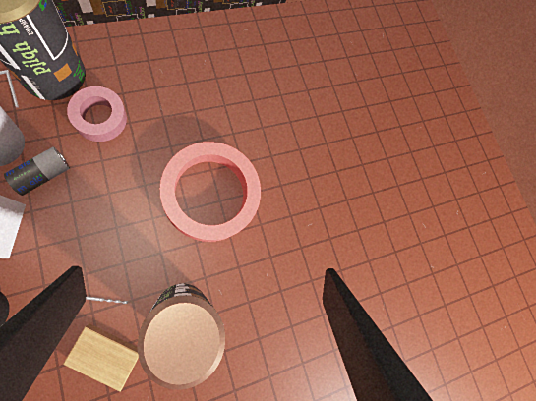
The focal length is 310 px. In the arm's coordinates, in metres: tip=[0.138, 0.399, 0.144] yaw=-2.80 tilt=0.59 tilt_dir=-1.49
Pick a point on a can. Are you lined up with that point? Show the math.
Can: at (181, 338)
Going straight down, the gripper lands at: (187, 270)
Offset right in the image ≈ -0.005 m
Offset up in the image ≈ -0.038 m
Image right, in the arm's axes = (cos(yaw), sin(yaw)) = (cos(-2.80), sin(-2.80)) = (-0.942, -0.335)
Image up, in the arm's axes = (-sin(yaw), cos(yaw)) = (0.335, -0.942)
Move = offset right × image right + offset up × image up = -0.005 × (-0.942, -0.335) + (-0.038) × (0.335, -0.942) = (-0.008, 0.037) m
Target = tip + move = (0.138, 0.399) + (-0.008, 0.037) = (0.130, 0.436) m
Distance to move = √((-0.008)² + 0.037²) = 0.038 m
Lined up (within 0.02 m)? 0.038 ≥ 0.02, so no
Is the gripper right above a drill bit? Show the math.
Drill bit: at (106, 300)
Going straight down, the gripper lands at: (187, 270)
Offset right in the image ≈ -0.077 m
Offset up in the image ≈ -0.029 m
Image right, in the arm's axes = (cos(yaw), sin(yaw)) = (cos(-2.80), sin(-2.80)) = (-0.942, -0.335)
Image up, in the arm's axes = (-sin(yaw), cos(yaw)) = (0.335, -0.942)
Move = offset right × image right + offset up × image up = -0.077 × (-0.942, -0.335) + (-0.029) × (0.335, -0.942) = (0.063, 0.053) m
Target = tip + move = (0.138, 0.399) + (0.063, 0.053) = (0.201, 0.452) m
Distance to move = √(0.063² + 0.053²) = 0.082 m
Lined up (within 0.02 m)? 0.082 ≥ 0.02, so no
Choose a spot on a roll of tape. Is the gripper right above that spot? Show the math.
Roll of tape: at (222, 158)
Going straight down, the gripper lands at: (187, 270)
Offset right in the image ≈ 0.031 m
Offset up in the image ≈ 0.118 m
Image right, in the arm's axes = (cos(yaw), sin(yaw)) = (cos(-2.80), sin(-2.80)) = (-0.942, -0.335)
Image up, in the arm's axes = (-sin(yaw), cos(yaw)) = (0.335, -0.942)
Move = offset right × image right + offset up × image up = 0.031 × (-0.942, -0.335) + 0.118 × (0.335, -0.942) = (0.010, -0.122) m
Target = tip + move = (0.138, 0.399) + (0.010, -0.122) = (0.148, 0.277) m
Distance to move = √(0.010² + (-0.122)²) = 0.122 m
Lined up (within 0.02 m)? 0.122 ≥ 0.02, so no
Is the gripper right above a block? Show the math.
Block: at (102, 357)
Going straight down, the gripper lands at: (187, 270)
Offset right in the image ≈ -0.072 m
Offset up in the image ≈ -0.075 m
Image right, in the arm's axes = (cos(yaw), sin(yaw)) = (cos(-2.80), sin(-2.80)) = (-0.942, -0.335)
Image up, in the arm's axes = (-sin(yaw), cos(yaw)) = (0.335, -0.942)
Move = offset right × image right + offset up × image up = -0.072 × (-0.942, -0.335) + (-0.075) × (0.335, -0.942) = (0.043, 0.095) m
Target = tip + move = (0.138, 0.399) + (0.043, 0.095) = (0.181, 0.494) m
Distance to move = √(0.043² + 0.095²) = 0.104 m
Lined up (within 0.02 m)? 0.104 ≥ 0.02, so no
